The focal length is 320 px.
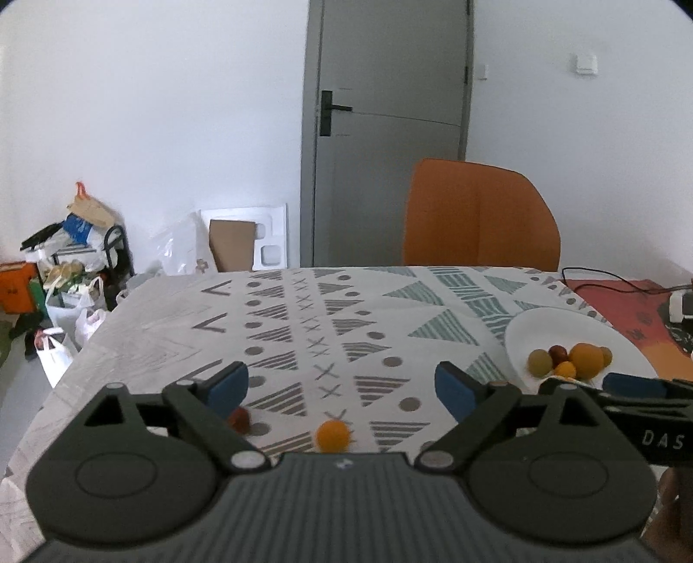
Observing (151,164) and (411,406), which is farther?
(151,164)

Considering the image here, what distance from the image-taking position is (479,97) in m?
1.379

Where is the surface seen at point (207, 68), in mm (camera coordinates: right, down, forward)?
(-672, -1091, 1212)

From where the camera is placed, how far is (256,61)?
1.246 meters

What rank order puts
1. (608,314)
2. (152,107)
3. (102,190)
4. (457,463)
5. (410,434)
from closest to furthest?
(457,463), (410,434), (608,314), (152,107), (102,190)

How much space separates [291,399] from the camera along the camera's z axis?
0.256 m

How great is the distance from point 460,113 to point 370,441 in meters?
1.792

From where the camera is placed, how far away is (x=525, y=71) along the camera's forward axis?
3.268 ft

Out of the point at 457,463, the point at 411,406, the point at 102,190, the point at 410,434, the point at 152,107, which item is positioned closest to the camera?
the point at 457,463

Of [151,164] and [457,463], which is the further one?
[151,164]

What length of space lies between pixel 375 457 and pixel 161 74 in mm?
1832

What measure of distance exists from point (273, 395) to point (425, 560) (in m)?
0.239

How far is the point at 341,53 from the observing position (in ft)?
4.202

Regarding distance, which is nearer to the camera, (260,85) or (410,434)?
(410,434)

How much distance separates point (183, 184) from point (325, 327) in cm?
150.0

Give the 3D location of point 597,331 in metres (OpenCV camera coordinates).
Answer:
(0.316, 0.053, 0.306)

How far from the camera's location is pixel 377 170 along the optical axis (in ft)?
5.242

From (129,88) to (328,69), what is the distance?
1.056 meters

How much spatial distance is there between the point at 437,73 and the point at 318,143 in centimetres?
76.0

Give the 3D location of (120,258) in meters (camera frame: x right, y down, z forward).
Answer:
(-1.242, -0.173, 1.481)

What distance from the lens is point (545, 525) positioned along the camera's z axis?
3.5 cm

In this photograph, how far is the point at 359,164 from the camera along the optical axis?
1569 mm

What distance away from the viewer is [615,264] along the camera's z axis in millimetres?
752
